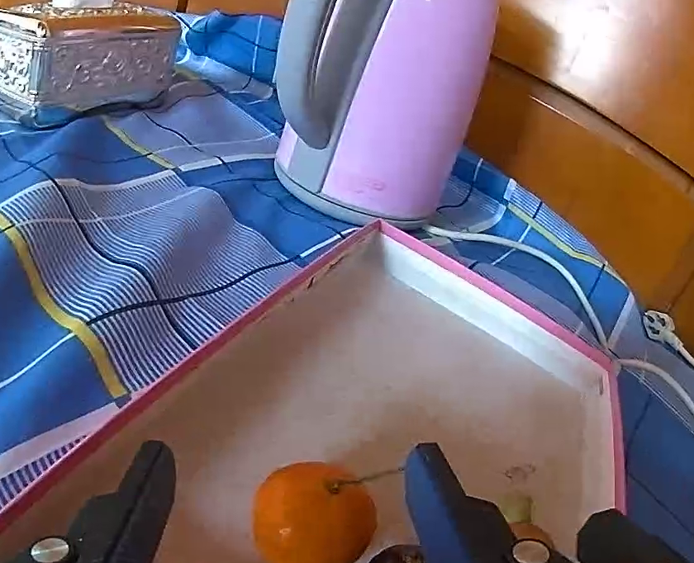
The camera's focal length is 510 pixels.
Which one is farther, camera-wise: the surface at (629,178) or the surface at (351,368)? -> The surface at (629,178).
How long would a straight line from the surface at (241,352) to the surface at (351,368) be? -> 2.5 inches.
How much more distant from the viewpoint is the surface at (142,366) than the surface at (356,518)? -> 2.0 inches.
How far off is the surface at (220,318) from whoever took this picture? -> 9.6 inches.
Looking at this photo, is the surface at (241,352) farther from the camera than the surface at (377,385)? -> No.
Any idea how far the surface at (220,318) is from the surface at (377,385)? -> 3.3 inches.
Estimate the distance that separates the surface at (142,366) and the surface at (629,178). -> 19.4 inches.
